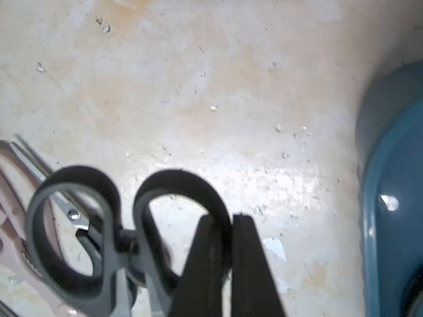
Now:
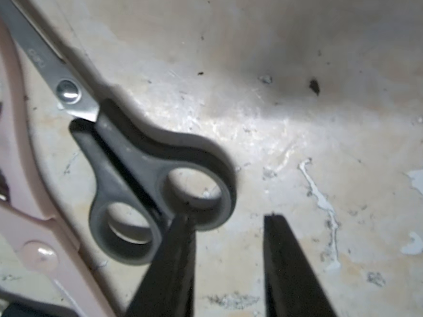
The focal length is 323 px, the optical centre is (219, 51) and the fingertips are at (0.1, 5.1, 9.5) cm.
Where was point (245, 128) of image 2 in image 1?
[167, 223]
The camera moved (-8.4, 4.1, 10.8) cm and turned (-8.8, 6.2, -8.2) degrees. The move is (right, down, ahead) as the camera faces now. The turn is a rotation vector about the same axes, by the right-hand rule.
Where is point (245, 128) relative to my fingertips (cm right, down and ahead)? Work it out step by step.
Same point in image 1: (167, 223)
Lens distortion: small
With the camera's turn undone = (167, 223) rotated by (8.8, -6.2, 8.2) degrees = (115, 156)
Shift in x = 115 - 245 = -130 px
Pixels from centre = 115 - 219 = -104 px
Depth = (focal length · move right - pixels from centre · move ahead) / shift = (323 · (-8.4) - (-104) · 10.8) / (-130) = (-2713.2 - (-1123.2)) / (-130) = -1590 / (-130) = 12.2 cm
Right of the camera ≈ 1.0 cm
Down from the camera ≈ 2.7 cm
From the fingertips = (right, down, depth) - fingertips = (1.0, 2.7, 12.2) - (0.1, 5.1, 9.5) = (0.9, -2.4, 2.7) cm
Between the fingers? no
